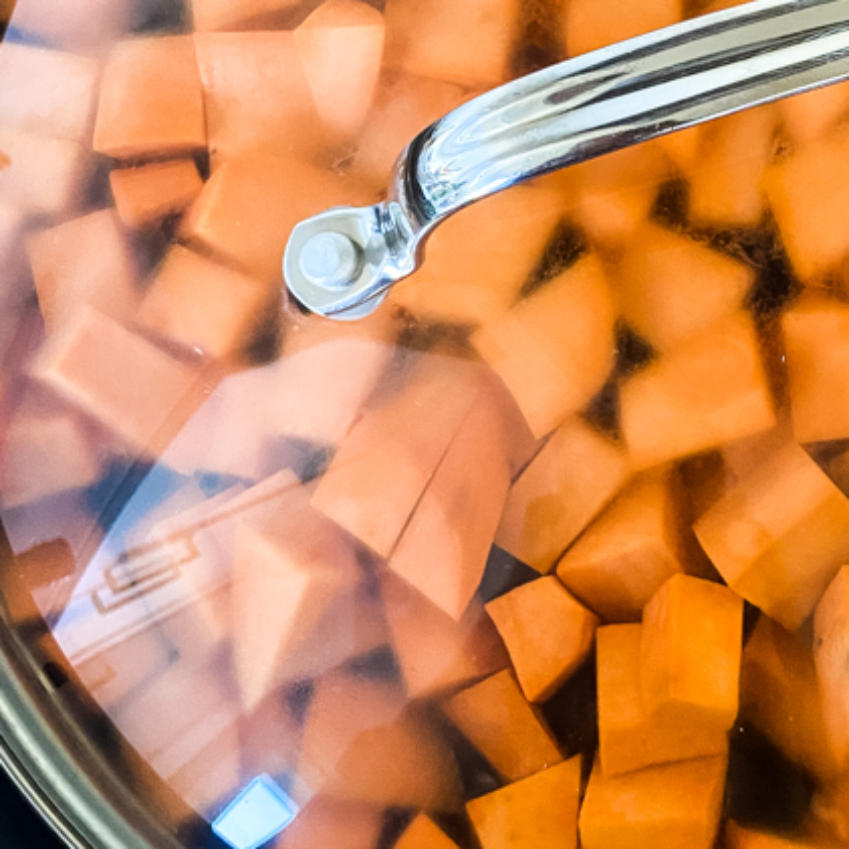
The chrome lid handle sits 11.8 inches from the camera.
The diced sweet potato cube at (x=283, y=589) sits 13.0 inches from the camera.
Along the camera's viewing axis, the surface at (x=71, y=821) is 13.9 inches out.
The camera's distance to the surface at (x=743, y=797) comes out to 13.3 inches.
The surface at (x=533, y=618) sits 13.0 inches from the camera.
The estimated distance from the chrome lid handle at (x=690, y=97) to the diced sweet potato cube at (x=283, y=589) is 4.8 inches.
